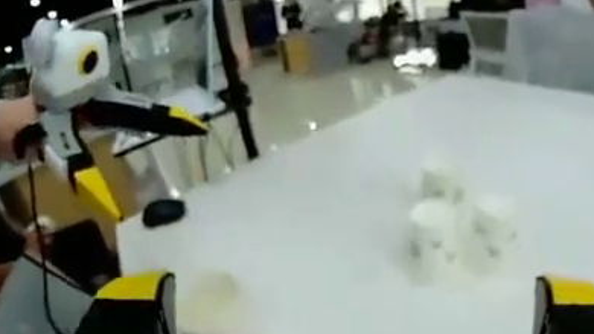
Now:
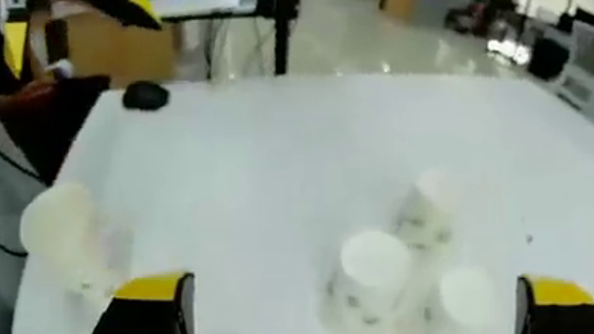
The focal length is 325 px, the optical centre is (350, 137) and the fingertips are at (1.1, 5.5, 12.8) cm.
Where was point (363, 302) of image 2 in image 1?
[442, 241]
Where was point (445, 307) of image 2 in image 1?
[489, 214]
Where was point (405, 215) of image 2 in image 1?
[428, 192]
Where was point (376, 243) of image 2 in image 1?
[428, 205]
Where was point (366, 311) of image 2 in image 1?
[446, 248]
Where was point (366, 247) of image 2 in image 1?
[425, 208]
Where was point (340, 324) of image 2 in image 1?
[432, 269]
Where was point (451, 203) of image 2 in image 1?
[453, 171]
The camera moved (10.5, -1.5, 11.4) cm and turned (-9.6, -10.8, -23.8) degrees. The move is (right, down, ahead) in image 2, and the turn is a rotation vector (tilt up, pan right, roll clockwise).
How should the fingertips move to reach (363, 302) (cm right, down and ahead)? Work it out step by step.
In image 1: (442, 241)
Lens distortion: significant, but it mostly cancels in the depth
With the camera's turn undone = (442, 241) rotated by (9.6, 10.8, 23.8) degrees = (464, 230)
Shift in x = 464 - 363 = 101 px
Pixels from centre = 464 - 350 = 114 px
Depth = (focal length * move right - pixels from centre * move ahead) / shift = (325 * 10.5 - 114 * 11.4) / 101 = (3412.5 - 1299.6) / 101 = 2112.9 / 101 = 20.9 cm
Right of the camera ≈ 0.9 cm
Down from the camera ≈ 11.7 cm
Offset = (right, down, depth) - fingertips = (0.9, 11.7, 20.9) - (1.1, 5.5, 12.8) = (-0.2, 6.2, 8.1) cm
Between the fingers? no
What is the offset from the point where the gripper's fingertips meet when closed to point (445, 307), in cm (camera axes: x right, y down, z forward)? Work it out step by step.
In image 1: (489, 214)
Lens distortion: significant, but it mostly cancels in the depth
With the camera's turn undone = (489, 214) rotated by (9.6, 10.8, 23.8) degrees = (523, 228)
Shift in y = 228 - 307 = -79 px
Pixels from centre = 228 - 137 = 91 px
Depth = (focal length * move down - pixels from centre * move ahead) / shift = (325 * (-1.5) - 91 * 11.4) / (-79) = (-487.5 - 1037.4) / (-79) = -1524.9 / (-79) = 19.3 cm
Right of the camera ≈ 6.5 cm
Down from the camera ≈ 11.5 cm
Offset = (right, down, depth) - fingertips = (6.5, 11.5, 19.3) - (1.1, 5.5, 12.8) = (5.4, 6.0, 6.5) cm
Between the fingers? no
